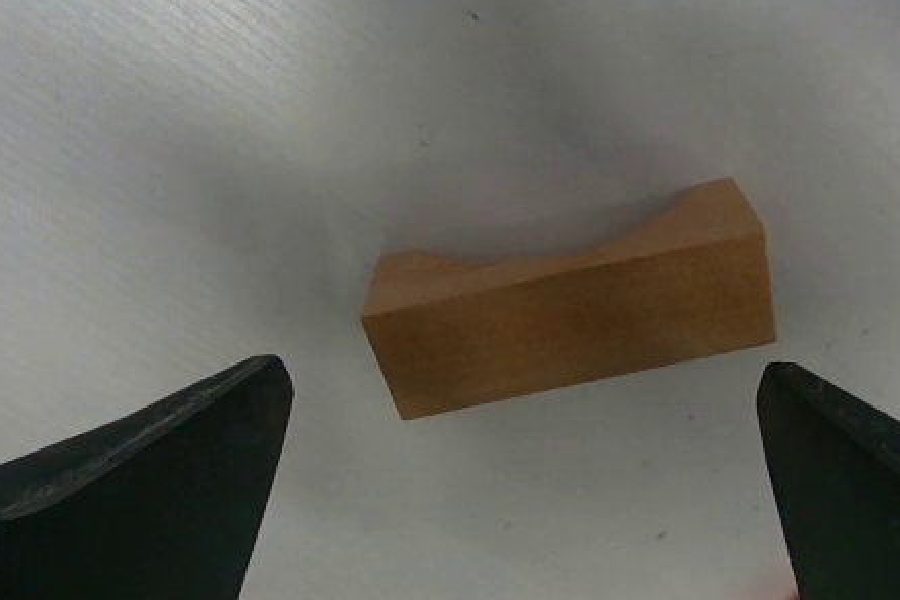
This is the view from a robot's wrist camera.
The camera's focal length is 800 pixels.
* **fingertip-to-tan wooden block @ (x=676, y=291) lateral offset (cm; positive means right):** 3
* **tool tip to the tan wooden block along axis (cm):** 1
